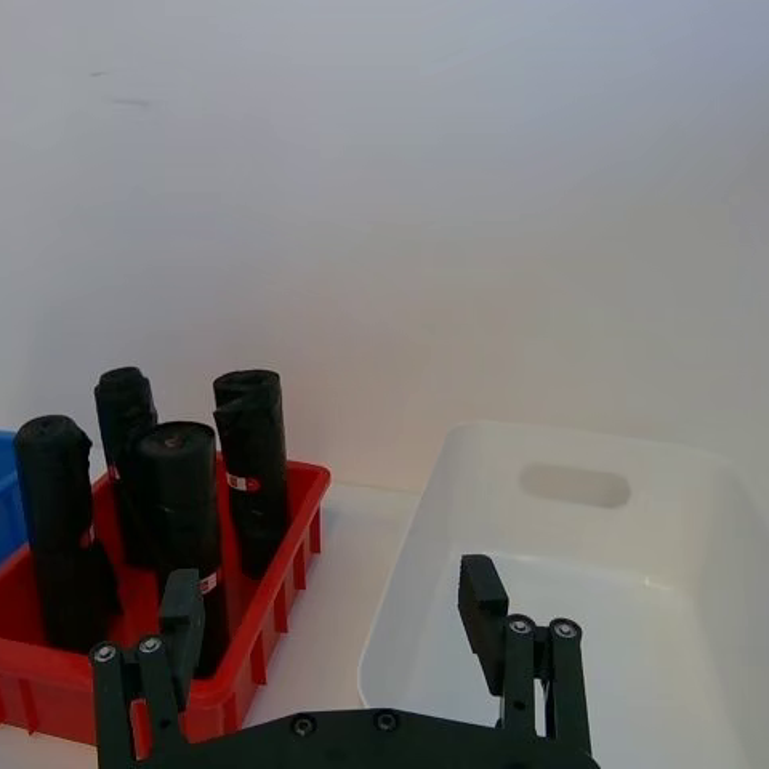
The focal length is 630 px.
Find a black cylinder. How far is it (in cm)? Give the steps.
Pixel: (249, 399)
Edges: (227, 476), (285, 471)
Span in pixels = √((285 − 227)² + (476 − 471)²) = 58 px
Actual span ≈ 4.1 cm
Depth = focal length × actual span ÷ span in pixels = 630 × 4.1 ÷ 58 = 44.5 cm
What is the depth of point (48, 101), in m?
0.57
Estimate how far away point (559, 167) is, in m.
0.48
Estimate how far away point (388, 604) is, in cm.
31.1
